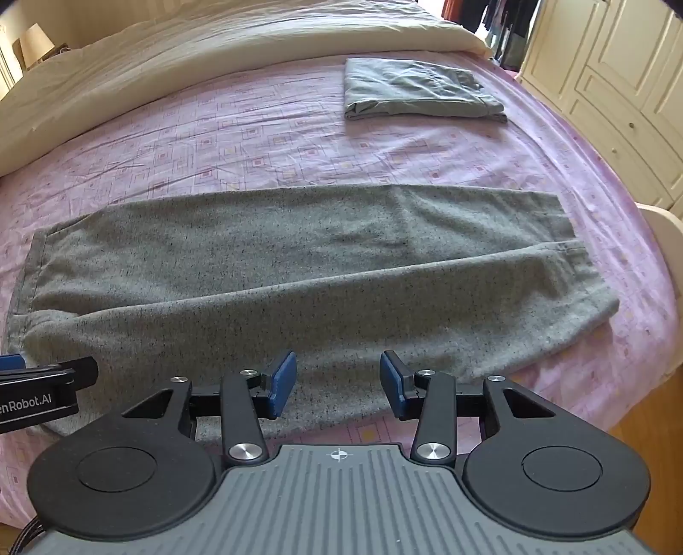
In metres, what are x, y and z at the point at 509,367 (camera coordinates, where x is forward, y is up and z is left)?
(0.284, -0.083, -0.172)

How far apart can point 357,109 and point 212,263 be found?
0.333 m

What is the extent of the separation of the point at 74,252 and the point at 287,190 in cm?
33.2

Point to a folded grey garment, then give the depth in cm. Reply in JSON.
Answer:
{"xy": [418, 89], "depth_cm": 48.4}

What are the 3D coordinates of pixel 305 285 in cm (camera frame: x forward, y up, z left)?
(31.4, 0.1, 3.4)

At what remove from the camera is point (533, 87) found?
1.424 meters

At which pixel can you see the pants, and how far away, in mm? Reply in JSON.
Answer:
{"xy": [298, 273], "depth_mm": 336}

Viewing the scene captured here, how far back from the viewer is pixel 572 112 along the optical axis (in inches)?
48.09

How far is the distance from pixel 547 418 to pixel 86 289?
0.455 m

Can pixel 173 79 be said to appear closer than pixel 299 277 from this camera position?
No

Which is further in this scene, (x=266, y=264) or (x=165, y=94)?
(x=165, y=94)

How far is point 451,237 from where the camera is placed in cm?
35.7

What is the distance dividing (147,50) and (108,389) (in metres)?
0.934

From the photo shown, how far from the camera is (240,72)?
567 millimetres

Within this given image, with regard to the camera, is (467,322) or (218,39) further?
(218,39)

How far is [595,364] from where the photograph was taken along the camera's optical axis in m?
0.285

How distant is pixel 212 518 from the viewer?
39 mm

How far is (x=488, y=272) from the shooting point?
32.6 centimetres

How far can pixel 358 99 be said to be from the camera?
1.523ft
